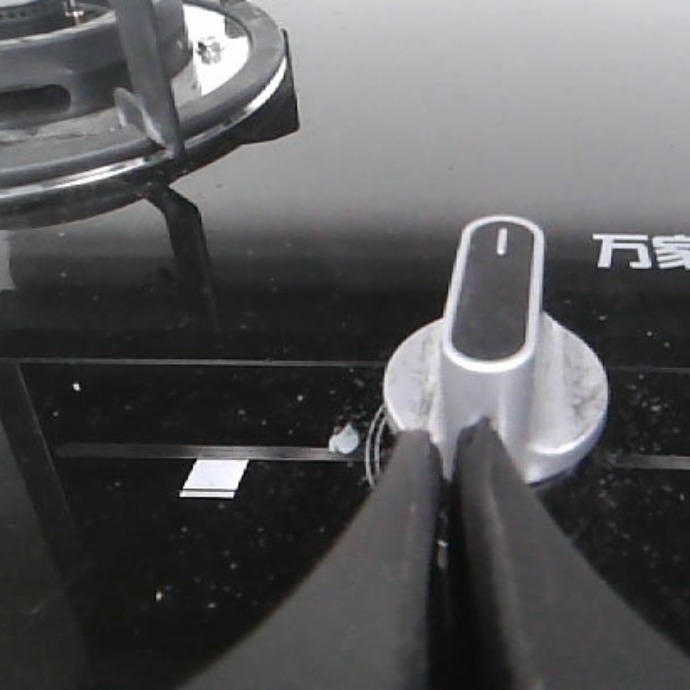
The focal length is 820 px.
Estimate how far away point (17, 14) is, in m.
0.293
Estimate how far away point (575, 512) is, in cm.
15.3
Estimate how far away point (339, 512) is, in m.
0.155
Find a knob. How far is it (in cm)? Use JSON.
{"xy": [494, 361], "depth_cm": 13.0}
